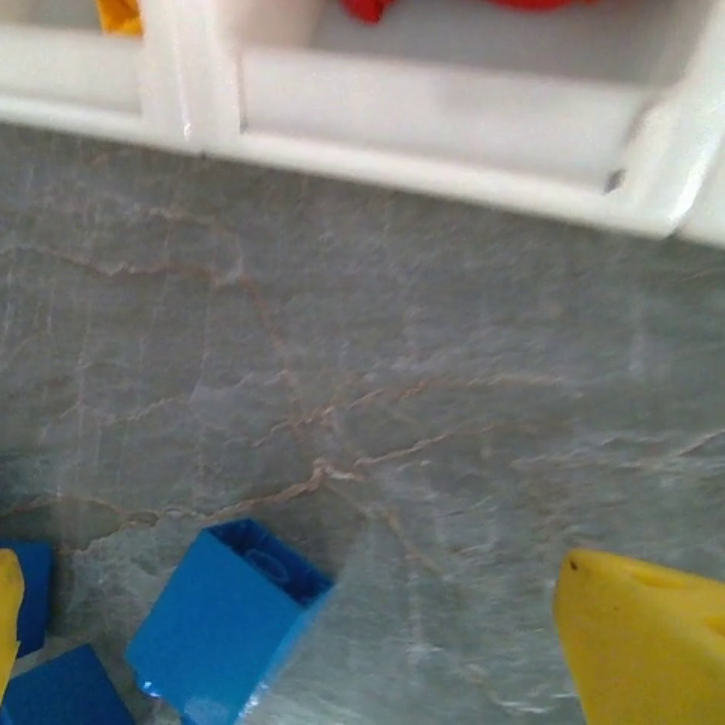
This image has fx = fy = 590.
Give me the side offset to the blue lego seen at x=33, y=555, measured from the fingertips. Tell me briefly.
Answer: Around 78 mm to the left.
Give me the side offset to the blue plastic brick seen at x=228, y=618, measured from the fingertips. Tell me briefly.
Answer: Around 14 mm to the left.
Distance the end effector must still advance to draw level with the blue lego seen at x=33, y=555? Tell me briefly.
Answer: It's 67 mm.
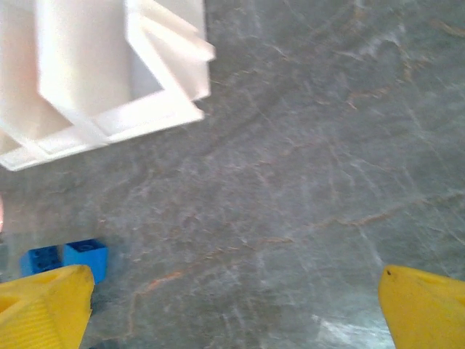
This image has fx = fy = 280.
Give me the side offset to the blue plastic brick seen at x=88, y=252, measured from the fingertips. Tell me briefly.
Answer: Around 155 mm to the left.
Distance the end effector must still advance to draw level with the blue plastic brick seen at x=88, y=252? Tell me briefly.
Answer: It's 161 mm.
